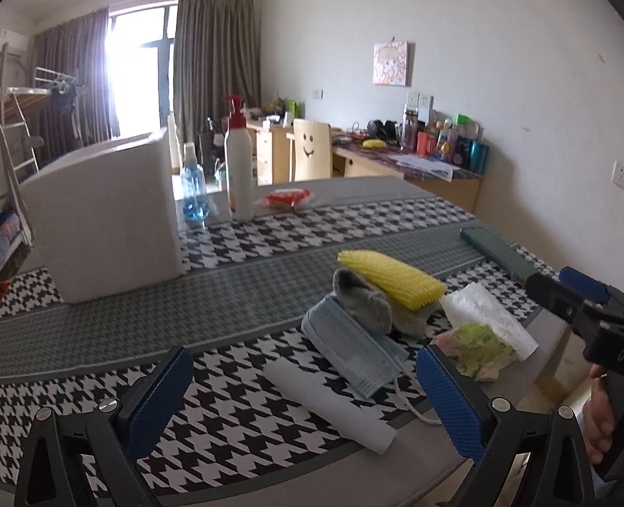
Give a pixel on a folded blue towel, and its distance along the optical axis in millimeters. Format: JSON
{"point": null, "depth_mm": null}

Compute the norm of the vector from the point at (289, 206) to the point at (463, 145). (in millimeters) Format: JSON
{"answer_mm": 1041}

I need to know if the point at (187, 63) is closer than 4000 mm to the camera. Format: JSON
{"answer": true}

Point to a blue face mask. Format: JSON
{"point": [352, 347]}

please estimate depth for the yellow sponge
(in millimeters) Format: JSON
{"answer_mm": 256}

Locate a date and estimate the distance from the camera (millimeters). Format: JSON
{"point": null, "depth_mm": null}

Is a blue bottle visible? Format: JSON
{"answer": true}

